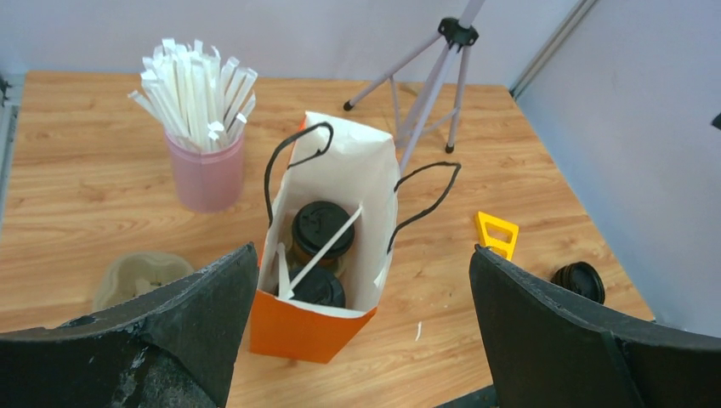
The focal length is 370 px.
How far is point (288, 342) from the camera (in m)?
0.43
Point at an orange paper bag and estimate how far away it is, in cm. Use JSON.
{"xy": [343, 172], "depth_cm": 48.5}
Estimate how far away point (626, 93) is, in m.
0.83
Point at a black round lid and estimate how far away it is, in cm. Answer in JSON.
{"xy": [321, 217], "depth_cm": 52.0}
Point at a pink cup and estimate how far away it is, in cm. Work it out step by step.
Location: (206, 172)
Opposite edges: (173, 172), (242, 173)
Apparent span = sqrt((242 - 173)^2 + (173 - 172)^2) = 69 px
Actual span: about 9.6 cm
Distance = focal length * actual span / apparent span = 370 * 9.6 / 69 = 51.5 cm
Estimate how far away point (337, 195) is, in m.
0.53
